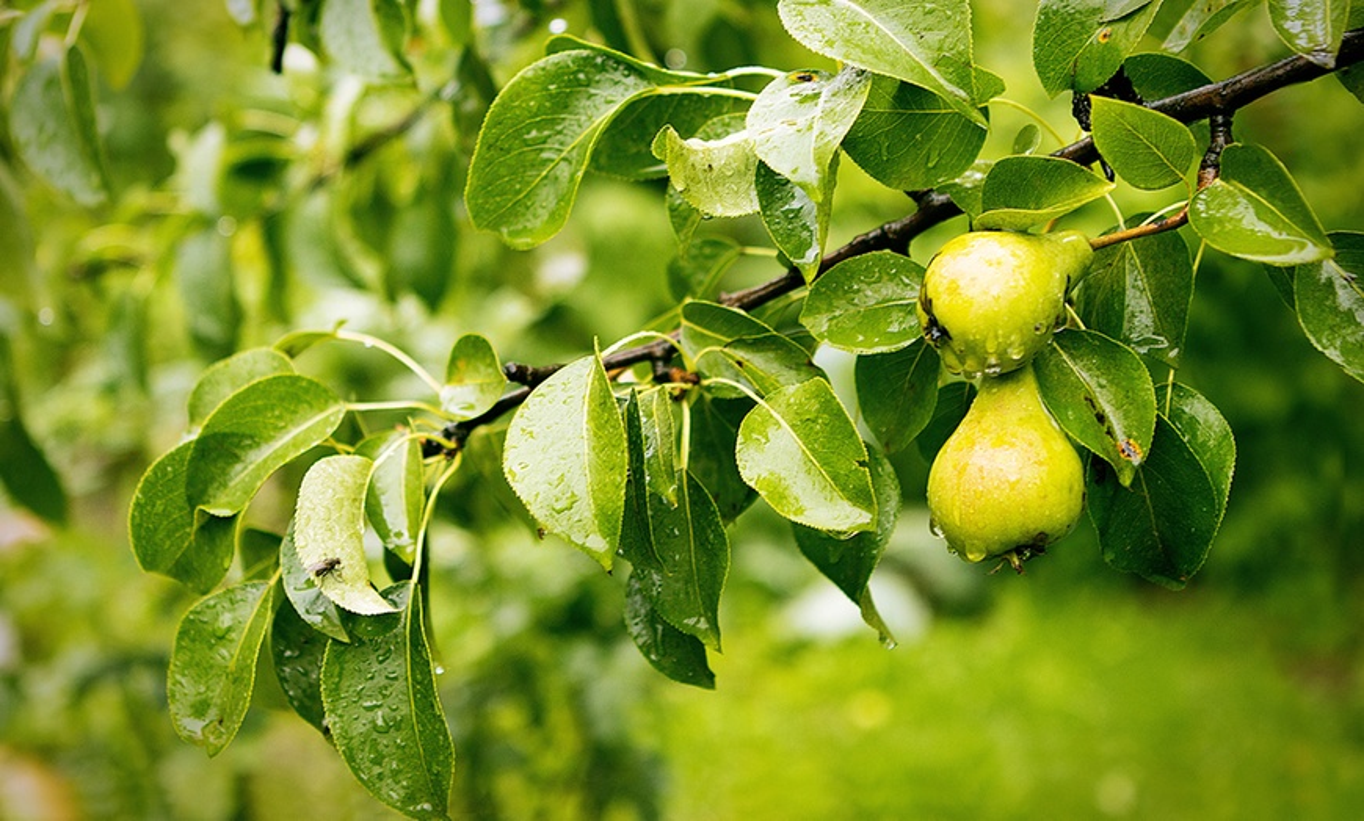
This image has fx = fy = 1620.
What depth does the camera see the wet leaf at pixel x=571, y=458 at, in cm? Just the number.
47.2
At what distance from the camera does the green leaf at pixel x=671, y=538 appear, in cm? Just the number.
51.2
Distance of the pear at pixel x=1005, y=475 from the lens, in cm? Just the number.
47.6
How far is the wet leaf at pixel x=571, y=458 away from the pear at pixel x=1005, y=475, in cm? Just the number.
12.8
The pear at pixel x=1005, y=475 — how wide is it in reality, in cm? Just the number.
4.5
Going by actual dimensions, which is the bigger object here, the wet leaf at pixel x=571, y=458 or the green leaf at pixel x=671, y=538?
green leaf
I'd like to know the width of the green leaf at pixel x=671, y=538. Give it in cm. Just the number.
3.3
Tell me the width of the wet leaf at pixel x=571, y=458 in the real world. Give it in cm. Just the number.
3.6
